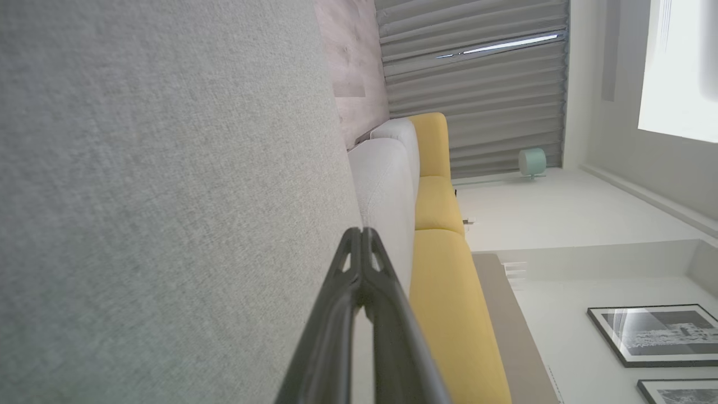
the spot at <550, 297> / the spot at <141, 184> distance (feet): 7
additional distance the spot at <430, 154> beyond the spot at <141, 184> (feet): 9
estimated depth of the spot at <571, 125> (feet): 10
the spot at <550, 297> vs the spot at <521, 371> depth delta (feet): 2
